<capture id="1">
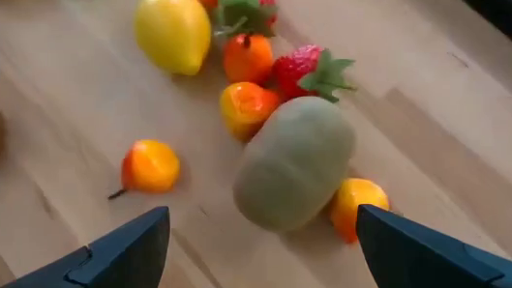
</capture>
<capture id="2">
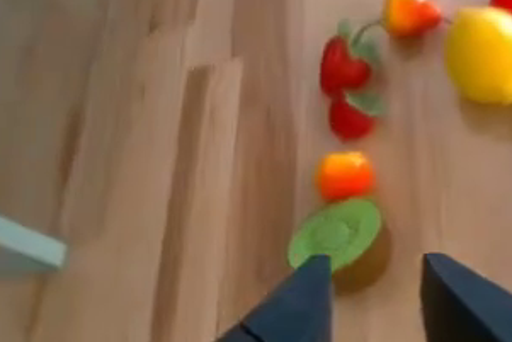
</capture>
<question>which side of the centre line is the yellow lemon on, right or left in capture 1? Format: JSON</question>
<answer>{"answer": "left"}</answer>
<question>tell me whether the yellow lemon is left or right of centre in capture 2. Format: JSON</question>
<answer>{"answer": "right"}</answer>
